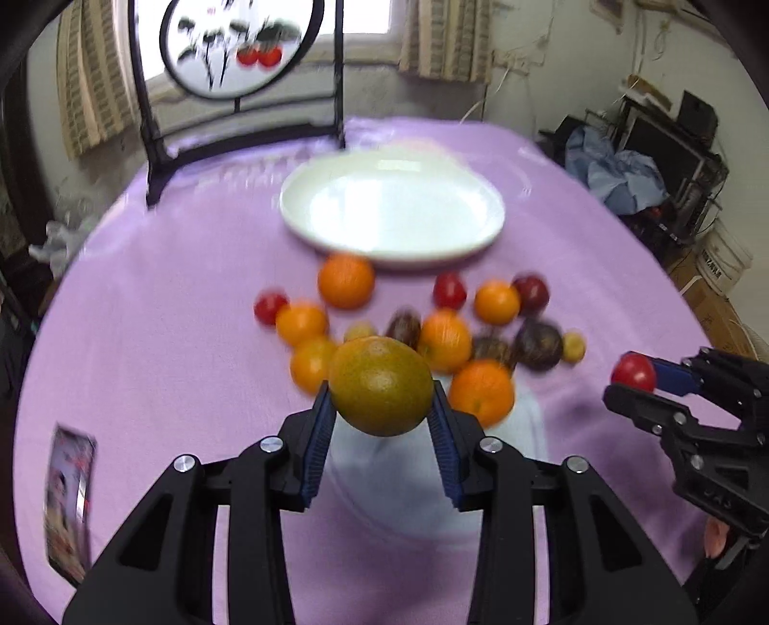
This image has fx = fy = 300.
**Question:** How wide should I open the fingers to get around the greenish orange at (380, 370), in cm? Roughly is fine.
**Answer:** 4 centimetres.

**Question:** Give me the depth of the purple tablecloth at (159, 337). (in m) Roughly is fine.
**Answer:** 0.21 metres.

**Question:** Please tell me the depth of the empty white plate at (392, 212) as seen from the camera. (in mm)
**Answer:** 327 millimetres.

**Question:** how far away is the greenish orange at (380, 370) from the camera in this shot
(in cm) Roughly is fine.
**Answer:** 10 centimetres.

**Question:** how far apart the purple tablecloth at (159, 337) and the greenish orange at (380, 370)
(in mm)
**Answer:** 233 millimetres.

